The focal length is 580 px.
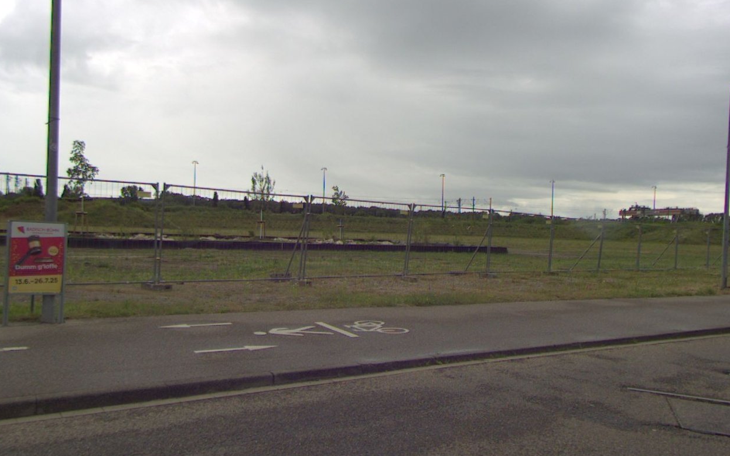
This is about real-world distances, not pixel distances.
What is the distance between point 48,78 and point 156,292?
4.37 metres

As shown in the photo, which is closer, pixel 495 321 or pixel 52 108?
pixel 52 108

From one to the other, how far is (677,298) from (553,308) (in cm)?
457

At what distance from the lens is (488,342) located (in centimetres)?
744

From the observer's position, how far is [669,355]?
24.7 ft

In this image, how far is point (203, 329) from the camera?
7184mm

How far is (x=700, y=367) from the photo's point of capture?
692 centimetres

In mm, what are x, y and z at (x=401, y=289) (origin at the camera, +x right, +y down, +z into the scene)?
(764, 1288, 12604)

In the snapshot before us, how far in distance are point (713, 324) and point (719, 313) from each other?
1298mm

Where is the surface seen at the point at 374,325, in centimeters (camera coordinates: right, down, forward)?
(12, 131, 812)

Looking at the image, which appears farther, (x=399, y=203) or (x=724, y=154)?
(x=724, y=154)

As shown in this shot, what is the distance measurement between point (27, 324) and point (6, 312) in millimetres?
391

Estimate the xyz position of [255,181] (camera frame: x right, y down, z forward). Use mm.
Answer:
(-8538, -3435, 43887)

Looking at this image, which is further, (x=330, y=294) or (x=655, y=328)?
(x=330, y=294)

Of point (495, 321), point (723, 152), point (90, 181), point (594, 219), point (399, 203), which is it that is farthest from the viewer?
point (594, 219)

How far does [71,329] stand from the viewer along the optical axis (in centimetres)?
678

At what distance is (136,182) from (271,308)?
3.80m

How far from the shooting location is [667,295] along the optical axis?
14.0 meters

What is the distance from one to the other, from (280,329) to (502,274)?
444 inches

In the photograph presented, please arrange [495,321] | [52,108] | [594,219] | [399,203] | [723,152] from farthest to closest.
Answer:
[594,219] > [723,152] > [399,203] > [495,321] > [52,108]

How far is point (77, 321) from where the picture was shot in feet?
23.3

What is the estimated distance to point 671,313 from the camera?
1075 centimetres

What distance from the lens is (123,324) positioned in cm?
718
